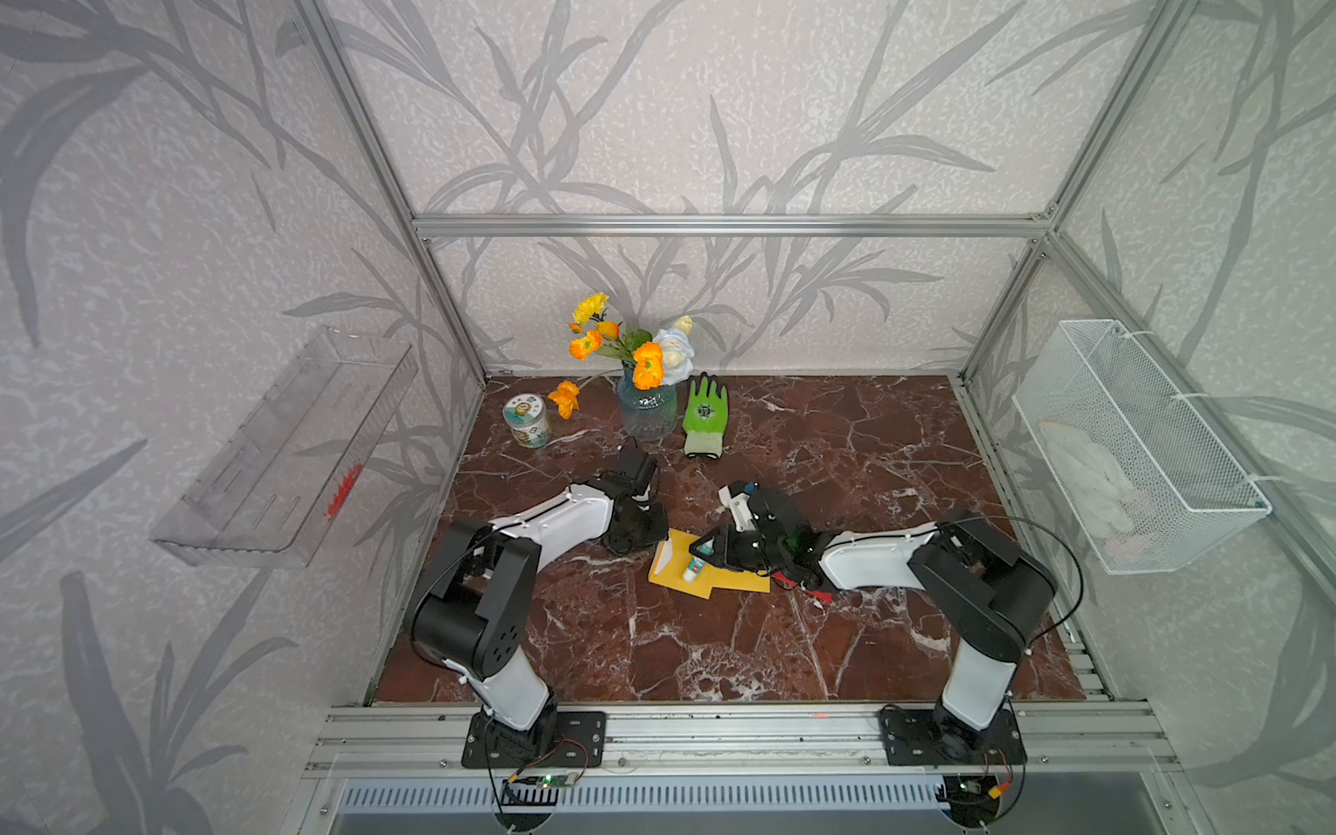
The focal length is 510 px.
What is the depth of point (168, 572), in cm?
54.8
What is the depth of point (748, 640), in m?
0.849
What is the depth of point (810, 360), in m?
1.250
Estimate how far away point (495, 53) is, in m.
0.768
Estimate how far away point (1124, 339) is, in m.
0.775
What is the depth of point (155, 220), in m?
0.535
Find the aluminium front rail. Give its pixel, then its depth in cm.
(346, 741), 76.6 cm
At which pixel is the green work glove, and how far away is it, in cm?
(705, 420), 113.5 cm
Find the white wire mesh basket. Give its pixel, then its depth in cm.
(1138, 490), 77.7 cm
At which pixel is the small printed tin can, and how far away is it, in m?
(528, 420), 1.050 m
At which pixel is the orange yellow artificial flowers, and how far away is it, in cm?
(665, 358), 79.7 cm
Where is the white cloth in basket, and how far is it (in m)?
(1099, 488), 0.776 m
